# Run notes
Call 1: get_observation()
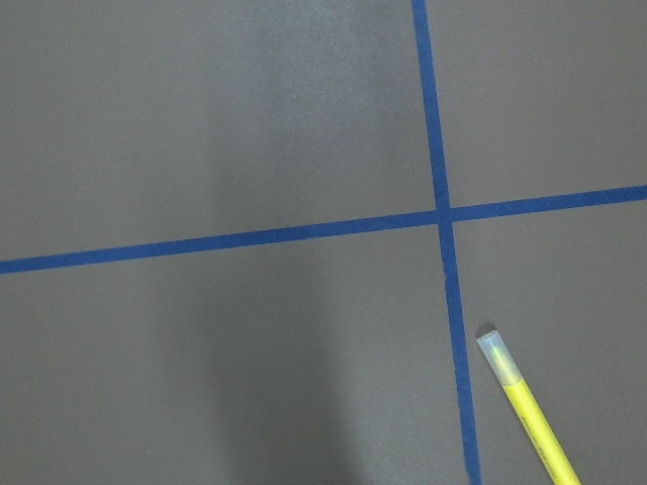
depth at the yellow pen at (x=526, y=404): 31.6 cm
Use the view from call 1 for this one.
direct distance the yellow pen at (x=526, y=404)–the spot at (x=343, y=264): 15.6 cm
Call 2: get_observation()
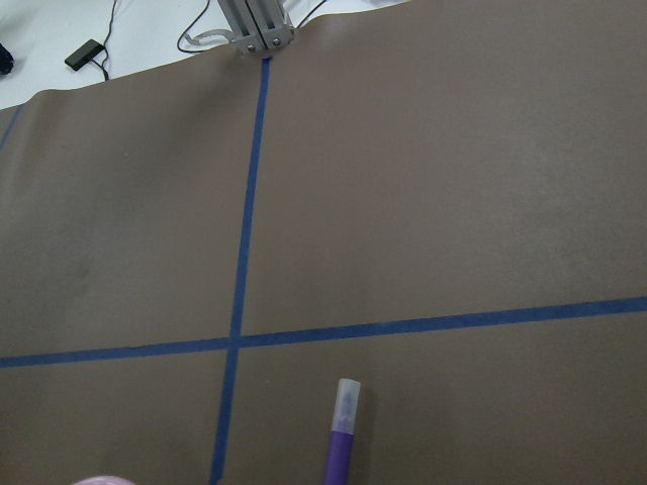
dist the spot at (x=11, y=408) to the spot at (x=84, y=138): 33.7 cm
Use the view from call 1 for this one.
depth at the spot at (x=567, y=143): 32.5 cm
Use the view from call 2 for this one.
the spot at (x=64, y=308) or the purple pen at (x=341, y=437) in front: the purple pen at (x=341, y=437)
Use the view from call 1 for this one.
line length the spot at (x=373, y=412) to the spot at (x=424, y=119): 21.0 cm
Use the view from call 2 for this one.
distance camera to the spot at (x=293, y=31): 57.6 cm
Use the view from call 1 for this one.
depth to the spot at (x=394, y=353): 32.9 cm
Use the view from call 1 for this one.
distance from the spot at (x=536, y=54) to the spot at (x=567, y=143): 6.7 cm
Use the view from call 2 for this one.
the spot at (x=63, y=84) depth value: 89.9 cm
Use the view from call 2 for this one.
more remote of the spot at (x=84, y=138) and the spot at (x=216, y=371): the spot at (x=84, y=138)
